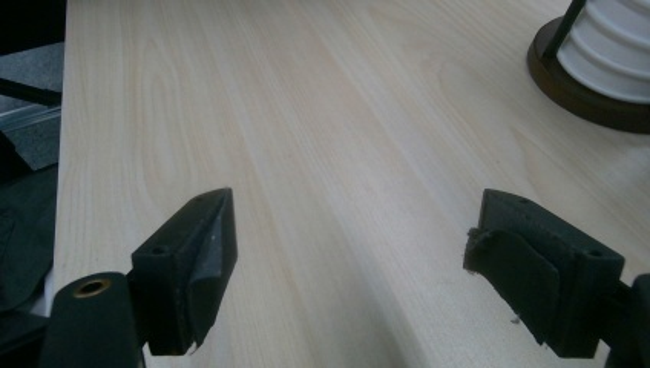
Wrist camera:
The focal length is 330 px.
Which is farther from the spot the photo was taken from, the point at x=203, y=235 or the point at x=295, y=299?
the point at x=295, y=299
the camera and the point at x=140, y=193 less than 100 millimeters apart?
no
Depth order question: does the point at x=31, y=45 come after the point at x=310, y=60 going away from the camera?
yes
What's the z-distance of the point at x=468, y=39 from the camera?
245 millimeters
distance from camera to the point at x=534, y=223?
75 millimeters
